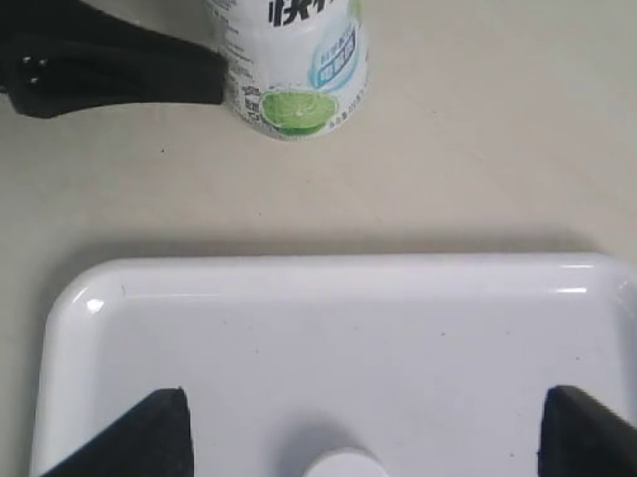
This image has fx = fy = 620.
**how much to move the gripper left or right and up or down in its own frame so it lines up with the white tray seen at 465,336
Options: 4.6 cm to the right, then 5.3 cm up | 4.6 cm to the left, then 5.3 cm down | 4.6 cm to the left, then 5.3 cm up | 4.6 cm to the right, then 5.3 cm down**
4.6 cm to the right, then 5.3 cm down

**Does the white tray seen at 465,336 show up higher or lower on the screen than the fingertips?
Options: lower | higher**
higher

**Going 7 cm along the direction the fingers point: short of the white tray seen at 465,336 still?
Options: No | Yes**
Yes

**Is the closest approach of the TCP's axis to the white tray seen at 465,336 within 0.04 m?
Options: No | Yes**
No

